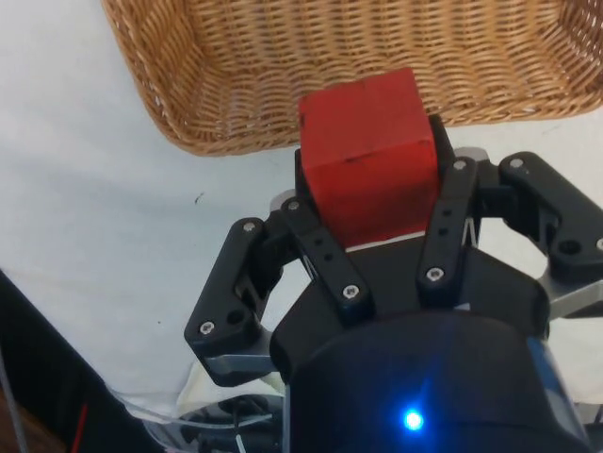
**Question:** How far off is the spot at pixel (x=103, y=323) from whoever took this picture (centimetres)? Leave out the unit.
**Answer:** 66.4

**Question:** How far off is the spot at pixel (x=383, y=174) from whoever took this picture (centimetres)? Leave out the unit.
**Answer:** 17.6

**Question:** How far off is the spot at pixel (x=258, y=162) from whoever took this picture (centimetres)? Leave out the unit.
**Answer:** 48.2

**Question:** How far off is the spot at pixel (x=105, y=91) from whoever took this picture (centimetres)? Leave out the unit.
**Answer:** 43.3

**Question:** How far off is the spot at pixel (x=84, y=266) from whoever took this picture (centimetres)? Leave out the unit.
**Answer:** 58.9

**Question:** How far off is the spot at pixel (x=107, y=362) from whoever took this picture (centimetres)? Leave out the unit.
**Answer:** 73.0

